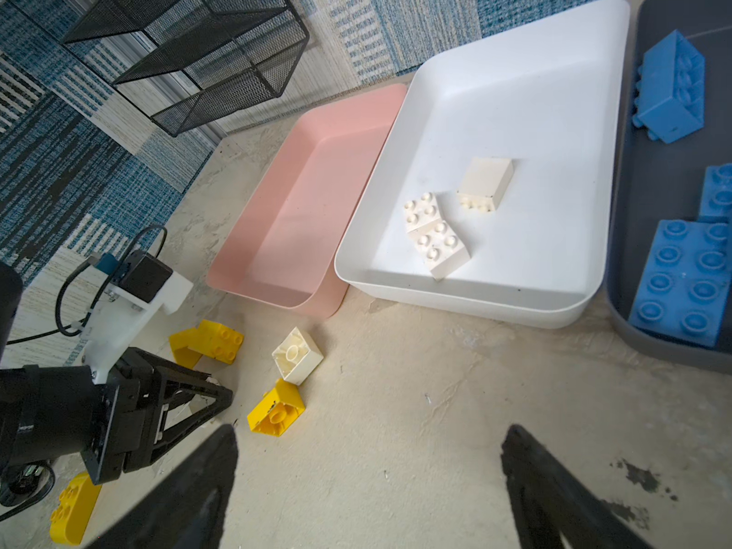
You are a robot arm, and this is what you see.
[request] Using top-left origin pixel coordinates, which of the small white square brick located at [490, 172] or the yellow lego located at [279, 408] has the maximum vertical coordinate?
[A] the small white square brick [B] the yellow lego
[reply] [B] the yellow lego
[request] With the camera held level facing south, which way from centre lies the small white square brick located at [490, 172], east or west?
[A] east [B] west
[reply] [B] west
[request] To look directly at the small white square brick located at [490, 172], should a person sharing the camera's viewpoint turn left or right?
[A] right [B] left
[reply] [A] right
